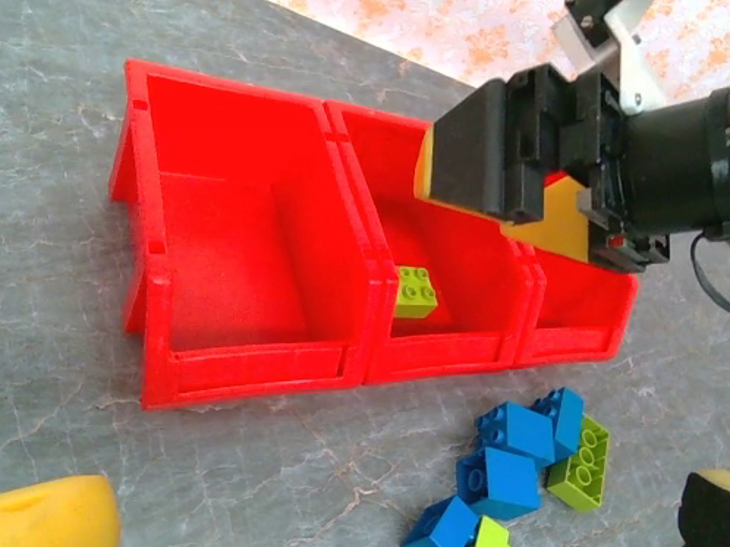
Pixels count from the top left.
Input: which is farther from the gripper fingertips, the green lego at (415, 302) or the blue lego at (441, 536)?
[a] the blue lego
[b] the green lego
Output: b
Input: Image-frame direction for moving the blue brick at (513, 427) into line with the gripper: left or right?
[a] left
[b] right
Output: a
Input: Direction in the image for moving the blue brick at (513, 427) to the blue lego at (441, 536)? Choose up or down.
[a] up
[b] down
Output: b
